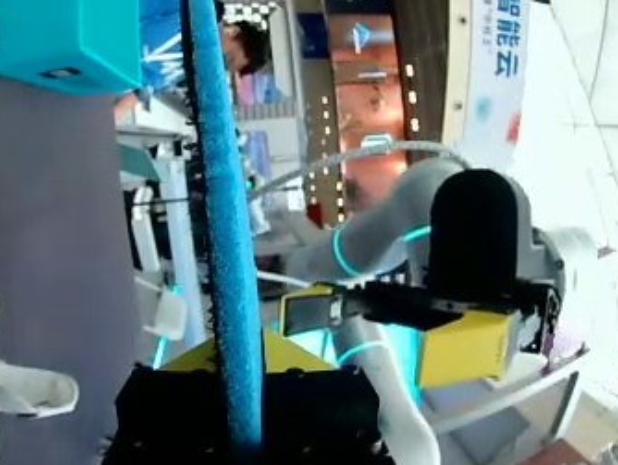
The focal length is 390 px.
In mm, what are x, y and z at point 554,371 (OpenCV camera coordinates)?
(1662, 973, 2142)

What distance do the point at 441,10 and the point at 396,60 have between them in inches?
60.05

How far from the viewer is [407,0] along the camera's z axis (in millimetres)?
6275

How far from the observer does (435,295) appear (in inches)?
9.17

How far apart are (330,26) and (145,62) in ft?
20.412

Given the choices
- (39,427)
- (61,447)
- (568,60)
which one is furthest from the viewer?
(568,60)

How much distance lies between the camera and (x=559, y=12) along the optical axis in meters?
4.789

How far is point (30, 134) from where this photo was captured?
45.6 cm

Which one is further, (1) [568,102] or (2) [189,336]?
(1) [568,102]

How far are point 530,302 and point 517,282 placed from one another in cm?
1.5

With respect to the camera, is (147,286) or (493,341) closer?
(493,341)

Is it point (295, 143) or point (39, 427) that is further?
point (295, 143)

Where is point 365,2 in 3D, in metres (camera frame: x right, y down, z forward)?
(1.212, -4.300, 6.510)

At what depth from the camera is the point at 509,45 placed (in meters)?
5.599

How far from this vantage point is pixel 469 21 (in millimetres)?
5299

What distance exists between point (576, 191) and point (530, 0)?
341.6 cm

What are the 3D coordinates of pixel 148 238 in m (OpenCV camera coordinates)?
(-1.354, 0.070, 3.146)

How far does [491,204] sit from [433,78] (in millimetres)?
6866

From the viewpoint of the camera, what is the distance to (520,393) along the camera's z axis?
6.925 ft

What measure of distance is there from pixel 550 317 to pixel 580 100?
6.609 meters

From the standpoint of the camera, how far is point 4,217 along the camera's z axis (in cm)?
38.1

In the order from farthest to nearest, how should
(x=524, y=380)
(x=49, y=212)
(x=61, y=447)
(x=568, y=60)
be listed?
(x=568, y=60)
(x=524, y=380)
(x=49, y=212)
(x=61, y=447)

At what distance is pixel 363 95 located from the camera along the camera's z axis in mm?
6864
